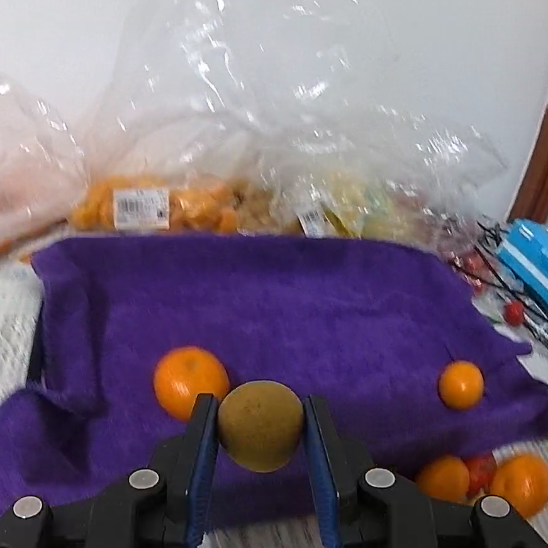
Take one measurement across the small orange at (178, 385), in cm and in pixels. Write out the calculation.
Physical span ≈ 3.9 cm
Opposite edges: (157, 399), (218, 360)
Span in the image = √((218 - 157)² + (399 - 360)²) = 72 px
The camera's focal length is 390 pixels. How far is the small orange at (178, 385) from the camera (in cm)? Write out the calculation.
Distance = focal length × physical span / span in the image = 390 × 3.9 / 72 = 21.1 cm
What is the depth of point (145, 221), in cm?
34.2
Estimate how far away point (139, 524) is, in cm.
6.6
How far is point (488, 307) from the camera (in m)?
0.372
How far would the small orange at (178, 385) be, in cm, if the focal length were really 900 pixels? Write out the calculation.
Distance = focal length × physical span / span in the image = 900 × 3.9 / 72 = 48.8 cm
